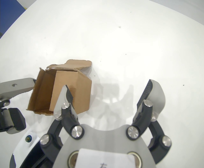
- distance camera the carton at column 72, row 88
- Its depth is about 13.9 centimeters.
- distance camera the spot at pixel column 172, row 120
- 17.8 centimeters or so.
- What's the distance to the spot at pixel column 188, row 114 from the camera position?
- Depth: 17.8 centimeters.
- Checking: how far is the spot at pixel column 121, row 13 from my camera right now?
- Roughly 26.7 centimeters from the viewpoint.
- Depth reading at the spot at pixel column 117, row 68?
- The spot at pixel column 117, row 68 sits about 21.9 centimeters away.
